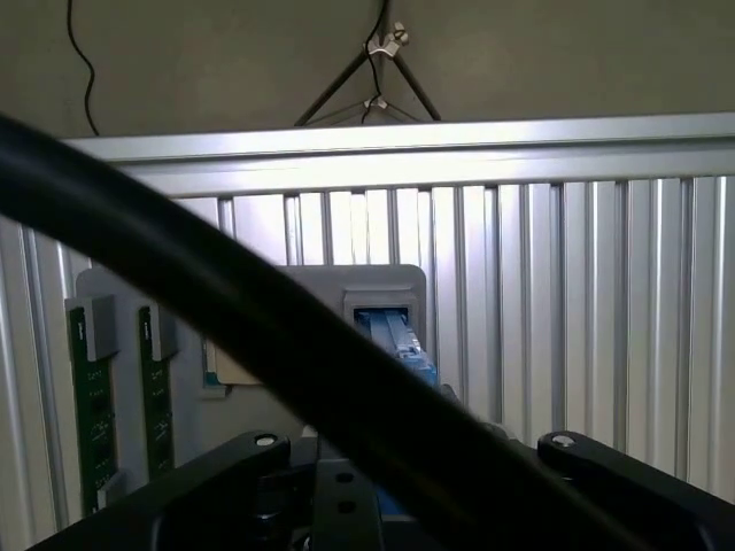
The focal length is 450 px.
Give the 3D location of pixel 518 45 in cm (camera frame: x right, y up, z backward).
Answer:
(36.8, 57.1, -108.8)

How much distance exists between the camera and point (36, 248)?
273 mm

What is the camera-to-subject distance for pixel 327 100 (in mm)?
996

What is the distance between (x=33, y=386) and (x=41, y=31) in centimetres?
117.0

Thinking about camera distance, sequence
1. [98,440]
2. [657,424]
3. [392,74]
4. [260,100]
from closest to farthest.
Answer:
[98,440] → [657,424] → [392,74] → [260,100]

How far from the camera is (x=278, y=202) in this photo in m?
0.273

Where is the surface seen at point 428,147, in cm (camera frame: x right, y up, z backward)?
(3.7, 8.1, -27.4)

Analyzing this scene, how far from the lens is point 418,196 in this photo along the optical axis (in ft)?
0.906

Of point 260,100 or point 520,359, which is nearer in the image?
point 520,359

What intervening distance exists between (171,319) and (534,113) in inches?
42.24

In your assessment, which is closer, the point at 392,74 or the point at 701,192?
the point at 701,192

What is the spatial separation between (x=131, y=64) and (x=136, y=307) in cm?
105.4

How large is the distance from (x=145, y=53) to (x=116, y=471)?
109.9 cm

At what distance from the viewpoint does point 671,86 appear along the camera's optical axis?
3.599ft

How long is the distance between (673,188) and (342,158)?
0.675 feet

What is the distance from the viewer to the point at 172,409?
0.272 m

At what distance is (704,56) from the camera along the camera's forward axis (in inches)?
43.08

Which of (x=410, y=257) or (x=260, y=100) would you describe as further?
(x=260, y=100)

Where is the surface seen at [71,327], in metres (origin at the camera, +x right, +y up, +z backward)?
(-0.159, -0.025, -0.240)

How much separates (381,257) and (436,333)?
5.8 centimetres

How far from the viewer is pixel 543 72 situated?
1092mm

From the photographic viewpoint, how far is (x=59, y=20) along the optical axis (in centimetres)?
106.2

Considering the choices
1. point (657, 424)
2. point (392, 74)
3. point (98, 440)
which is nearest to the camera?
point (98, 440)
